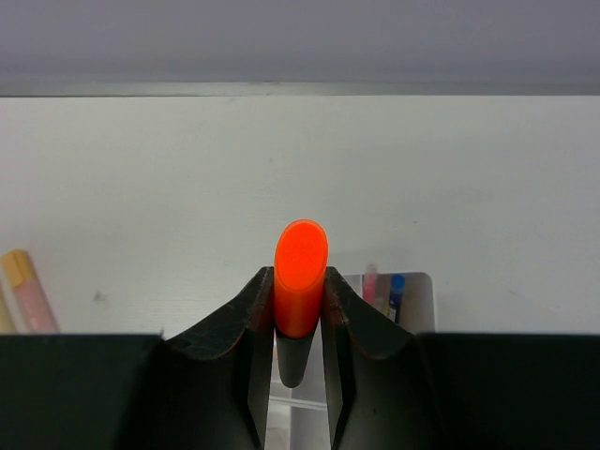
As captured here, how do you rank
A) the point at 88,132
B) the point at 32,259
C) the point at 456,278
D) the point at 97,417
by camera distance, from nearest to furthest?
the point at 97,417
the point at 456,278
the point at 32,259
the point at 88,132

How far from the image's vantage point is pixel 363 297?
278 mm

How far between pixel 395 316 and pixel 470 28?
0.322 metres

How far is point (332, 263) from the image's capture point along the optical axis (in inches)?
15.66

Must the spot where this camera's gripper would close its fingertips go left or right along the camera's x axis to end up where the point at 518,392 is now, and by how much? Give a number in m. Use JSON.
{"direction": "right", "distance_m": 0.018}

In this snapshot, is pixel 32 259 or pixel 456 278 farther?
pixel 32 259

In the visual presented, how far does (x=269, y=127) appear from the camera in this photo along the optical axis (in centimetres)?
45.3

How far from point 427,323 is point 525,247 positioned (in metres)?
0.211

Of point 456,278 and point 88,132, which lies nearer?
point 456,278

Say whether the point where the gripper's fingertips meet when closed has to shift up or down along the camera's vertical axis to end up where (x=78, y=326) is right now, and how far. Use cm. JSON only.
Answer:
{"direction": "down", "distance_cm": 8.9}

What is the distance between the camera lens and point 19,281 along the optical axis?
392 mm

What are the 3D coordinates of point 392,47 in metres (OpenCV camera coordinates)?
(0.111, -0.205, 0.427)

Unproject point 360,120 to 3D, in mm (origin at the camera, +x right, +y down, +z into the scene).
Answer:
(78, -126, 450)

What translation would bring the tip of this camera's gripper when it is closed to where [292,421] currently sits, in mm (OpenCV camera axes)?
(-4, 132, 135)

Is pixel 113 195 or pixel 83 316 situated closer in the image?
pixel 83 316

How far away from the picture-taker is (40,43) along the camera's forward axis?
1.426 ft

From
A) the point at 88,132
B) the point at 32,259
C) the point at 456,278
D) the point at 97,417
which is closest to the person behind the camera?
the point at 97,417

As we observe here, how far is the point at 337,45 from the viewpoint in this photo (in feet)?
1.398

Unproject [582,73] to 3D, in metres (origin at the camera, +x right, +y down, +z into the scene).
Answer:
(0.355, -0.186, 0.454)

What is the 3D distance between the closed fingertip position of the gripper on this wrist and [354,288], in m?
0.143

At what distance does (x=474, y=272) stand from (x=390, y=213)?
0.107 meters

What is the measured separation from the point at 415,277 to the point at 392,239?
0.459 feet

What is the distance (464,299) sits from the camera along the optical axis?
38.0cm

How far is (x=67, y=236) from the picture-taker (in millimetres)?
420

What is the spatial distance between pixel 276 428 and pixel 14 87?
21.36 inches

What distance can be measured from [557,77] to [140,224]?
542 millimetres

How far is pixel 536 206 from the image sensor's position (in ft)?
1.335
